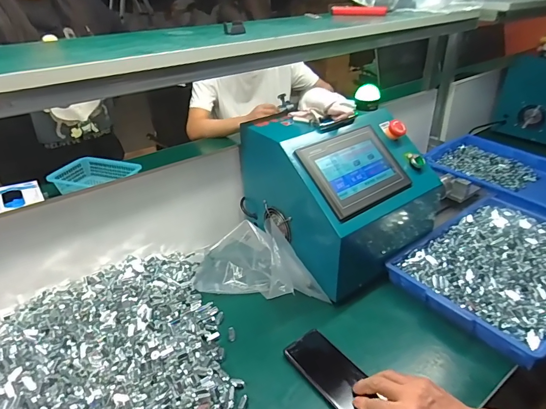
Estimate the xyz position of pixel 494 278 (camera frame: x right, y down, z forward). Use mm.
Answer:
(418, 139, 716)

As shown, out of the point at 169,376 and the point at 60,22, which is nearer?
the point at 169,376

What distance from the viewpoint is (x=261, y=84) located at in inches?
64.56

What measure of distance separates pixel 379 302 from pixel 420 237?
204 mm

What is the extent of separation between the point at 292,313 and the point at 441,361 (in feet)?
0.845

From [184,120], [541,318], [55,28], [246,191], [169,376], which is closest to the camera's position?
[169,376]

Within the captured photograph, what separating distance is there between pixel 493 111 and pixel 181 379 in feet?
4.631

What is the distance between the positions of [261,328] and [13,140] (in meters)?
0.906

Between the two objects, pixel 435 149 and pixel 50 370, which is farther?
pixel 435 149

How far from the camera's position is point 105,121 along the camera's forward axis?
1.164m

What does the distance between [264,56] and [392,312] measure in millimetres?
559

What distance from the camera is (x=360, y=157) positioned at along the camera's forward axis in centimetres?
71.8

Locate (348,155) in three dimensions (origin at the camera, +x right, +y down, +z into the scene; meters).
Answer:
(0.142, -0.091, 0.710)

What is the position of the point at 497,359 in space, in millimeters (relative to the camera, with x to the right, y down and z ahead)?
(374, 260, 632)

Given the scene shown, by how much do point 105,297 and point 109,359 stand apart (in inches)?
4.58

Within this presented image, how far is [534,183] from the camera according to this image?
1.092 metres

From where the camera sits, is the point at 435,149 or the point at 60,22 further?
the point at 435,149

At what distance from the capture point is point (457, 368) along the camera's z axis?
59.5cm

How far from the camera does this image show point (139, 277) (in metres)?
0.715

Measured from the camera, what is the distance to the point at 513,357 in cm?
59.3

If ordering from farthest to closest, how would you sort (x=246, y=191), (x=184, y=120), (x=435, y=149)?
(x=184, y=120)
(x=435, y=149)
(x=246, y=191)

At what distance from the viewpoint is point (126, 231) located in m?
0.822

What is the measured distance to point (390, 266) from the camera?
29.50 inches
